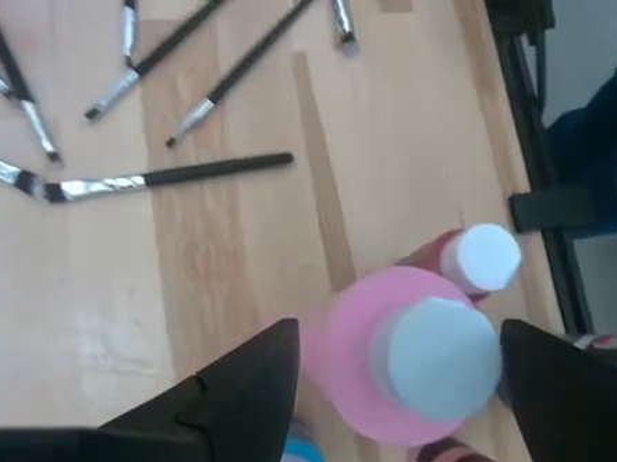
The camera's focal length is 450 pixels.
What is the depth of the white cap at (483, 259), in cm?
18.0
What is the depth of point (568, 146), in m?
1.01
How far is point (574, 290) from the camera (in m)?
0.29
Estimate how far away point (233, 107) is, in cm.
26.8
